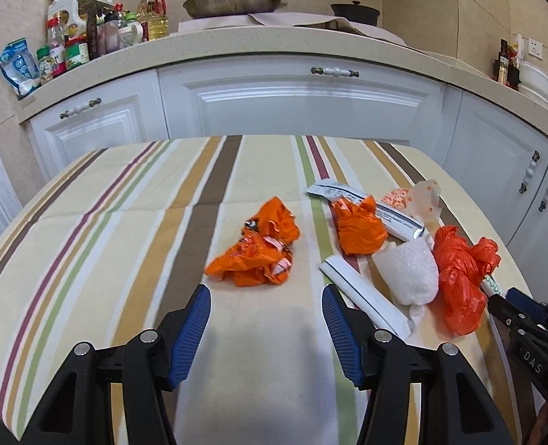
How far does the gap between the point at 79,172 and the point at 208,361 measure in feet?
1.480

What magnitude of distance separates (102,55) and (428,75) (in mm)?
866

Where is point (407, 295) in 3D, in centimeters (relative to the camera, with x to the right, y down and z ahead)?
(9.6, 5.1, 14.9)

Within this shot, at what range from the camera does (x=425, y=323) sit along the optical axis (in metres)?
0.146

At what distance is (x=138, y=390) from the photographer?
0.154ft

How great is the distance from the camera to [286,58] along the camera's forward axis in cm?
43.5

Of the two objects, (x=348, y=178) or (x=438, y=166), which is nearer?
(x=348, y=178)

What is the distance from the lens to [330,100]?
52.0 cm

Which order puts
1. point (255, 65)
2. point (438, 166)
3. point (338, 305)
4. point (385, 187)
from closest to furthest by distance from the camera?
point (338, 305) < point (385, 187) < point (438, 166) < point (255, 65)

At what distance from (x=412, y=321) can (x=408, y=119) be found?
0.654m

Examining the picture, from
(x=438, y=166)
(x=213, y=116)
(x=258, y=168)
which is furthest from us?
(x=213, y=116)

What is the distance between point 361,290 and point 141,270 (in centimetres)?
18.4

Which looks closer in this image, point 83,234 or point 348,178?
point 83,234

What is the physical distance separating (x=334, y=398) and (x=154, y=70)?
582 mm

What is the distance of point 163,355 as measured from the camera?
6.6 centimetres

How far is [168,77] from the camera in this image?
41.2 cm

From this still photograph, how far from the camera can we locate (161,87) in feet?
1.390

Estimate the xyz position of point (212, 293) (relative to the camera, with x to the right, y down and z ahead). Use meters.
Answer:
(-0.046, 0.054, 0.173)

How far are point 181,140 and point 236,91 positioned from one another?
0.551 ft

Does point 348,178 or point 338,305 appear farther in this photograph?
point 348,178

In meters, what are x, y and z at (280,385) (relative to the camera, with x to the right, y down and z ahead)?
(0.004, 0.098, 0.122)

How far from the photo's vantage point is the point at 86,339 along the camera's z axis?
0.425 feet

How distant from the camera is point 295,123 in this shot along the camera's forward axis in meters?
0.545
